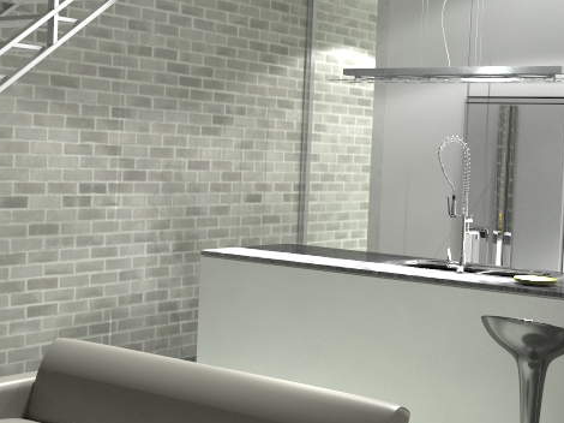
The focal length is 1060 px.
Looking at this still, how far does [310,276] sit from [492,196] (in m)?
1.93

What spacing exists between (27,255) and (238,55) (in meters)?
2.51

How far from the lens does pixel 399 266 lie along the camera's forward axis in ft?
19.6

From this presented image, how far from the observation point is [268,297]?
6132mm

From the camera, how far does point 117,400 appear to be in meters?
4.44

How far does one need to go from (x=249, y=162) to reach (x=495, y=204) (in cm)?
216

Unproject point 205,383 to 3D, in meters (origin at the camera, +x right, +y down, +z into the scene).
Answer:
(-0.30, 0.68, 4.23)

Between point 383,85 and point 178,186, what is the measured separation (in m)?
1.69

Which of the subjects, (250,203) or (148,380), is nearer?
(148,380)

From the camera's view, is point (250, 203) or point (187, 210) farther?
point (250, 203)

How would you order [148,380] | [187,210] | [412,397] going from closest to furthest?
[148,380] → [412,397] → [187,210]

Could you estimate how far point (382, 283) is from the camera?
18.6 ft

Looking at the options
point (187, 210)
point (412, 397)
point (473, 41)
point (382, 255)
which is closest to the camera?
point (412, 397)

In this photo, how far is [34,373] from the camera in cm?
485

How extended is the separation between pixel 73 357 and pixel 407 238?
11.8 feet

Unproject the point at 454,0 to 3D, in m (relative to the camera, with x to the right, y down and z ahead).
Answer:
(1.22, -1.49, 7.49)

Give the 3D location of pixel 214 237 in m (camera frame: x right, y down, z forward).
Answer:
(-0.52, 0.20, 8.24)

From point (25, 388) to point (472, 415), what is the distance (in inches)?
86.8

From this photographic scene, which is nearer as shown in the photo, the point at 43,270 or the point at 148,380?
the point at 148,380

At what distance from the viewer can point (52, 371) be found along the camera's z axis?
4.71 meters

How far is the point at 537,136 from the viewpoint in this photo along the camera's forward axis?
7.10 metres

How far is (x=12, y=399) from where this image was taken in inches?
184

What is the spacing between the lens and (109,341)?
741 centimetres
